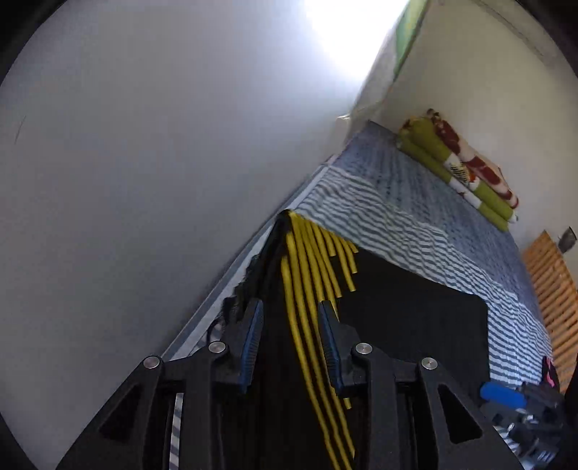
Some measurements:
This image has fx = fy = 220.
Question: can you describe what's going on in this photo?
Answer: a dark piece of clothing with yellow stripes is lying on a bed with a blue and white striped cover, next to a big pale wall or panel. a folded, colorful bundle of fabric sits further back, and there's some wooden slatted furniture on the right. parts of a black gripper show along the bottom and right edges.

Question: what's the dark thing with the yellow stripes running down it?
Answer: a piece of clothing

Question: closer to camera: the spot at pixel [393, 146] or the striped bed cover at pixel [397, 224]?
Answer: The striped bed cover at pixel [397, 224] is the nearer one.

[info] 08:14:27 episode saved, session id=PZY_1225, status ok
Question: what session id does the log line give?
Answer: the session id is PZY_1225.

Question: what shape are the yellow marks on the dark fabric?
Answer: they're long, thin stripes.

